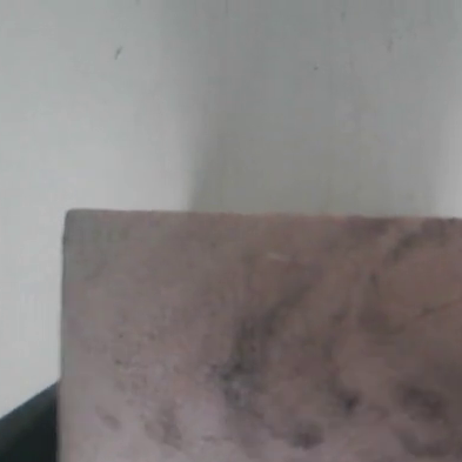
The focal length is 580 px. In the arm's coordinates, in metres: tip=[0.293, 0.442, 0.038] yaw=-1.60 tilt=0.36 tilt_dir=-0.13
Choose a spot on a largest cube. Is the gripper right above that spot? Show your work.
Largest cube: at (303, 375)
Where the gripper would land: (307, 420)
Error right in the image ≈ -0.003 m
Error up in the image ≈ 0.015 m
Image right, in the arm's axes = (cos(yaw), sin(yaw)) = (cos(-1.60), sin(-1.60)) = (-0.029, -1.000)
Image up, in the arm's axes = (-sin(yaw), cos(yaw)) = (1.000, -0.029)
Move = error right × image right + error up × image up = -0.003 × (-0.029, -1.000) + 0.015 × (1.000, -0.029) = (0.015, 0.003) m
Goal = tip + move = (0.293, 0.442) + (0.015, 0.003) = (0.308, 0.445) m
Length of the move = √(0.015² + 0.003²) = 0.015 m
Lined up (within 0.02 m)? 0.015 < 0.02, so yes
